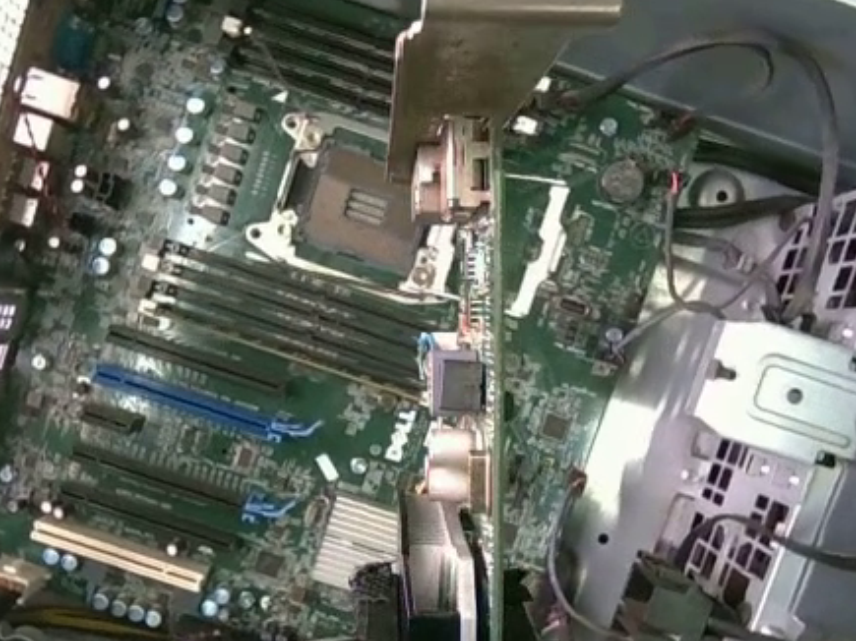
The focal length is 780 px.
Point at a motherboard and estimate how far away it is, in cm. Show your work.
Position in the image: (223, 413)
Edge pixels: (190, 617), (401, 22)
Apparent size = sqrt((401 - 190)^2 + (617 - 22)^2) = 631 px
Actual size ≈ 30.8 cm
Depth = focal length * actual size / apparent size = 780 * 30.8 / 631 = 38.1 cm
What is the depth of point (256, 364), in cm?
37.9
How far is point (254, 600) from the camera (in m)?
0.387
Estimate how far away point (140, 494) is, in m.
0.383
